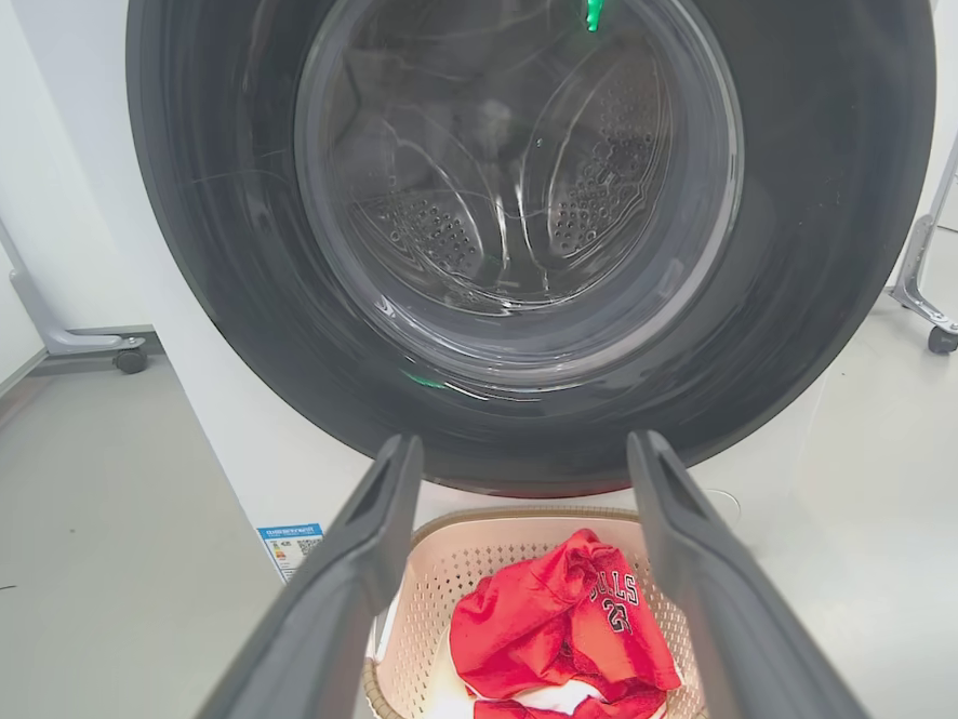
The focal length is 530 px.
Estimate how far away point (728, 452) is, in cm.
51.5
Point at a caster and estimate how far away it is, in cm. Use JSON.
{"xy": [129, 361], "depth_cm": 102.0}
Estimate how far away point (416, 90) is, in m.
0.356
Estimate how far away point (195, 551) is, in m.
0.676
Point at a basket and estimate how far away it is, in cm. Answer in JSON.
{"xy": [473, 528], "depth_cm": 52.3}
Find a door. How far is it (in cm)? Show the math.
Position in the image: (203, 248)
Edges: (163, 237), (905, 237)
Span in pixels = 905 - 163 = 742 px
Actual span ≈ 45.4 cm
Distance = focal length · actual span / span in pixels = 530 · 45.4 / 742 = 32.4 cm
